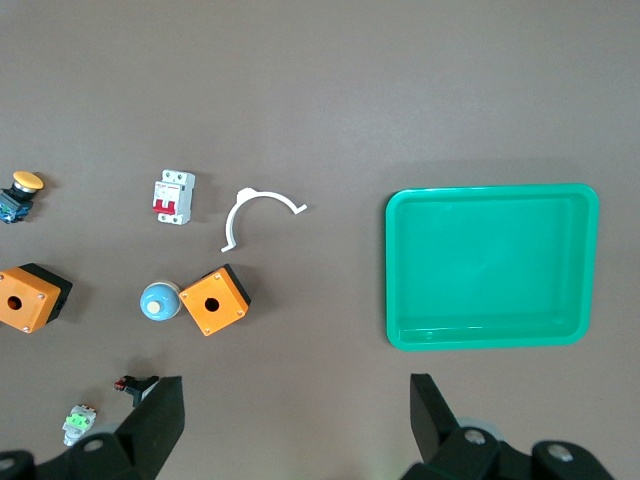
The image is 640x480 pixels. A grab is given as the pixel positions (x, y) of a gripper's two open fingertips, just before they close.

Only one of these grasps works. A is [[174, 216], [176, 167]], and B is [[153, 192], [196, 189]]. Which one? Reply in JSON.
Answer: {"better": "B", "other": "slips"}

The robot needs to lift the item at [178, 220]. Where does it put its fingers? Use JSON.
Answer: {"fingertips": [[167, 166], [174, 226]]}

